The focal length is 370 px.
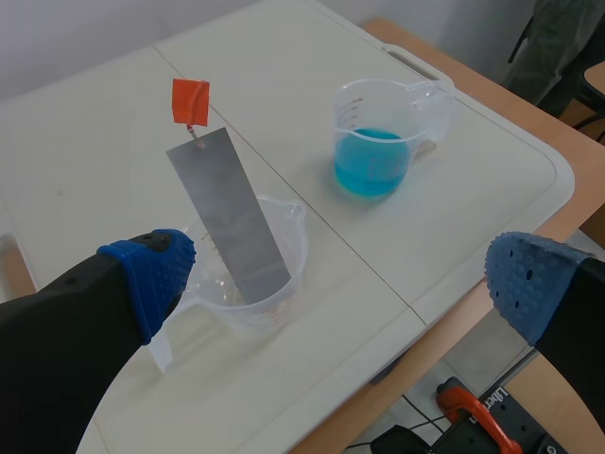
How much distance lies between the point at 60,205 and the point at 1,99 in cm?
35.8

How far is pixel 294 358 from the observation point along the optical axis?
11.79 inches

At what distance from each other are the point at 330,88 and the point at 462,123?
0.561 ft

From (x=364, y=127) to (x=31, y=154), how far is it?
37.9 cm

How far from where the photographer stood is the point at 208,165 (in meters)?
0.261

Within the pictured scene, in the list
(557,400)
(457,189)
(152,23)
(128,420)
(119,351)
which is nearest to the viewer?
(119,351)

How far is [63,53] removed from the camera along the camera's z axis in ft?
1.966

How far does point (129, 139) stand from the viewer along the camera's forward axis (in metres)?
0.434

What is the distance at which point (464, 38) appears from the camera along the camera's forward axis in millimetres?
1264

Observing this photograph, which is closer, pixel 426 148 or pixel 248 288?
pixel 248 288

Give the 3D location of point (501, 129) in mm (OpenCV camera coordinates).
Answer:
(230, -125, 435)

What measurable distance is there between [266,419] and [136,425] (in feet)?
0.313

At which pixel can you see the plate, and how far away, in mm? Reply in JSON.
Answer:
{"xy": [226, 215], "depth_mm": 278}

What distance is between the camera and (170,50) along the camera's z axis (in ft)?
1.737

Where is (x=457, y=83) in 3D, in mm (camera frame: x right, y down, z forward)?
(337, -338, 825)

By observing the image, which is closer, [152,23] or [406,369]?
[406,369]

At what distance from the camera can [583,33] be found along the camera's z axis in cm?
89.8

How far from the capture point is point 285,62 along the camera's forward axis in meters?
0.512
